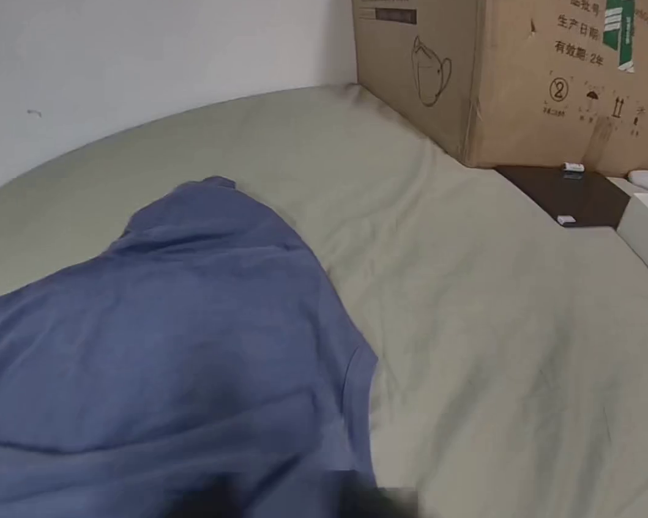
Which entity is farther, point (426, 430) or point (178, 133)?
point (178, 133)

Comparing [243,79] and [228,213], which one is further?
[243,79]

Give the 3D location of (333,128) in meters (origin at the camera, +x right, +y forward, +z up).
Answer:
(0.022, 0.626, 0.244)

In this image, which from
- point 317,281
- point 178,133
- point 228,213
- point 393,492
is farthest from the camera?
point 178,133

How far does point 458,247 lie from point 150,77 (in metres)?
0.901

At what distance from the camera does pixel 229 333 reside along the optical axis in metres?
0.248

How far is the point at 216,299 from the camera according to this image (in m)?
0.271

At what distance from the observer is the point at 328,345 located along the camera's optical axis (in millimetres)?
235

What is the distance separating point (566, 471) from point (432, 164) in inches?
16.88

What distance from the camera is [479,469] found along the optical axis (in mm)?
180

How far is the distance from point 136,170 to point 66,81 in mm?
528

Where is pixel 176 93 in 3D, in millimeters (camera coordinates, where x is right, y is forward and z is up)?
(-386, 857, 480)

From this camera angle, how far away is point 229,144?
605 mm

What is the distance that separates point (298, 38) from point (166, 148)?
505 mm

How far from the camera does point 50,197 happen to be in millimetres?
573

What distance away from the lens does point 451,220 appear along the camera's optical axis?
38.3 centimetres

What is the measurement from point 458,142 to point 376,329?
1.257ft

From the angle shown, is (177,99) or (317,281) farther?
(177,99)

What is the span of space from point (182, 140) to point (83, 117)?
45.4cm

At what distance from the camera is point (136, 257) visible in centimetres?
31.8

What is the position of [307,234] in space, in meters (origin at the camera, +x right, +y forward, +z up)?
(-0.017, 0.369, 0.026)

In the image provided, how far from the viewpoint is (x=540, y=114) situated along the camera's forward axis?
0.456 metres

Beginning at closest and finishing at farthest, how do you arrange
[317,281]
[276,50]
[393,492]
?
[393,492]
[317,281]
[276,50]
